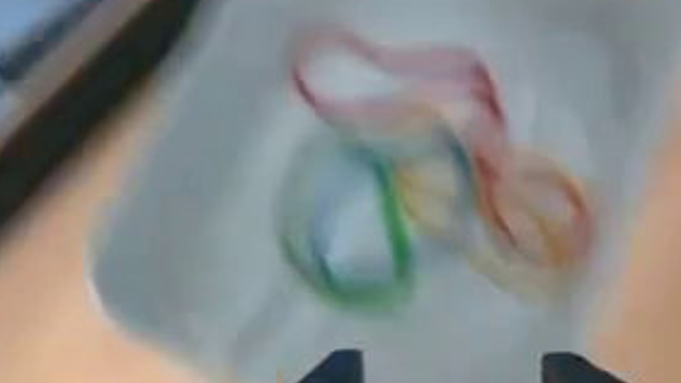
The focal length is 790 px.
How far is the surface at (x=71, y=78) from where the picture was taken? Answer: ~29.9cm
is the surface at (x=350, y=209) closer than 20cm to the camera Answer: nope
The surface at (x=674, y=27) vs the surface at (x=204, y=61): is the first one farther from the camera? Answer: yep
